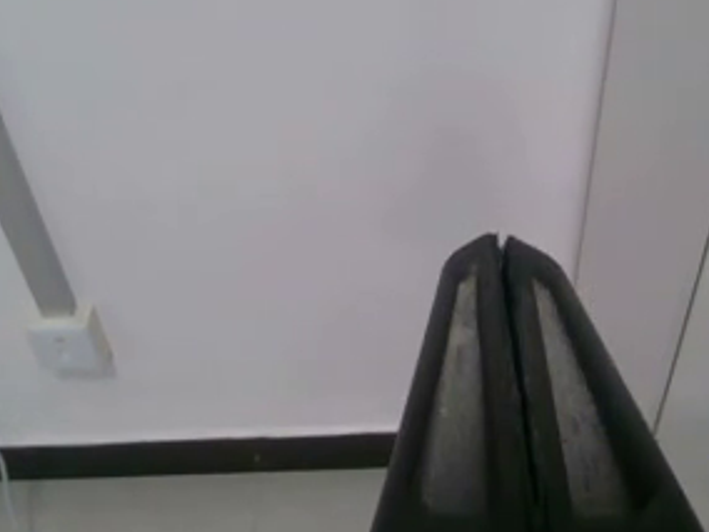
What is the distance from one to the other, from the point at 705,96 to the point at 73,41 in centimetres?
44.1

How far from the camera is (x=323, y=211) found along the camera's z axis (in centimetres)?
70.3

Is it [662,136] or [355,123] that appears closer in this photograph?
[662,136]

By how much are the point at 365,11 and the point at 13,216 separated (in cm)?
33.6

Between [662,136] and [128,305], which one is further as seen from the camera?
[128,305]

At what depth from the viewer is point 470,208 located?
701 millimetres

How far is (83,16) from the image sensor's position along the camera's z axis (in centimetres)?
60.4

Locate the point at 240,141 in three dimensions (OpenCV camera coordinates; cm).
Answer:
(-8.9, -9.9, 66.3)

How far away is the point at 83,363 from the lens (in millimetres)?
792

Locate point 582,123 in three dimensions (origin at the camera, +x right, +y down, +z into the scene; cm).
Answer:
(18.4, -11.5, 64.7)

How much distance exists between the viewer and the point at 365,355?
813 mm

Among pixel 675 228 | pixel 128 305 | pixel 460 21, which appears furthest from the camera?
pixel 128 305

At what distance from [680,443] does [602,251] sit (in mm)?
169

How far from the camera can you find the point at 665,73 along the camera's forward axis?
0.477 metres

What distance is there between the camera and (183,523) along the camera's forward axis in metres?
0.880

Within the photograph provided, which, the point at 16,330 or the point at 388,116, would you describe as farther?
the point at 16,330

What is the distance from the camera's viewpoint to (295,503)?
2.916 feet

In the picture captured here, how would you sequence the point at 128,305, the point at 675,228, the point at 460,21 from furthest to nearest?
the point at 128,305 → the point at 460,21 → the point at 675,228

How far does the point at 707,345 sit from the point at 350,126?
0.322 m

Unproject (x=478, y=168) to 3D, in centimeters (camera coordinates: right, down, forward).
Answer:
(10.3, -8.1, 67.6)

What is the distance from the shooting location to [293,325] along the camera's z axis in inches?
30.95

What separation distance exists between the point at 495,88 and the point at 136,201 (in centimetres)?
31.0

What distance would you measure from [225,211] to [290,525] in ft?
1.206
